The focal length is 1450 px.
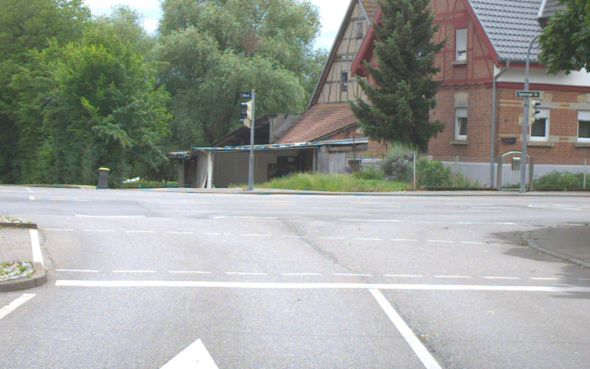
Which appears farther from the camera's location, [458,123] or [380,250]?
[458,123]

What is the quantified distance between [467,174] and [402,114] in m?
3.64

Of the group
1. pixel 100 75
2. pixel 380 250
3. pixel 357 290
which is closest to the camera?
pixel 357 290

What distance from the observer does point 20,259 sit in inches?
694

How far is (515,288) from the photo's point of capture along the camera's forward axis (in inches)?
672

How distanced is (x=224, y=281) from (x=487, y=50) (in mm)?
39959

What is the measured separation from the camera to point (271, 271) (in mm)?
17494

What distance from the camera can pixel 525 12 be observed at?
2153 inches

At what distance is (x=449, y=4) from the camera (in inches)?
2249

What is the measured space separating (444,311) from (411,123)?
39.9m

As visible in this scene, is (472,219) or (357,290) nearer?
(357,290)

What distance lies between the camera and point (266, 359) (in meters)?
10.5

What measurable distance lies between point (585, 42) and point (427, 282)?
43.4 ft

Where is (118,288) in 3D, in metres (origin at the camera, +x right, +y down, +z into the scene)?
(-1.81, 1.06, 14.84)

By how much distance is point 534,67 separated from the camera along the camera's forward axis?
2080 inches

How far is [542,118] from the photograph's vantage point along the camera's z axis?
49294mm

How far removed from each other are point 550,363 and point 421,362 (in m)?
1.01

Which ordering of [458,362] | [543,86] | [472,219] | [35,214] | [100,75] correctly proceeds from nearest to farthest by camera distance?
[458,362]
[35,214]
[472,219]
[543,86]
[100,75]

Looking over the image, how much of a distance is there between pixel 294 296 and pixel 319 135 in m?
61.2

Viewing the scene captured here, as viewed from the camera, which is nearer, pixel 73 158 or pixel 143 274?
pixel 143 274

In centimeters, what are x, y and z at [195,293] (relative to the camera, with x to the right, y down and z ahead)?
(-101, 110, 1474)

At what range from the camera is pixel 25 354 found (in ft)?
33.7

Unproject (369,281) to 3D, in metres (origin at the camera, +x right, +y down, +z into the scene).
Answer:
(0.86, 1.12, 16.76)
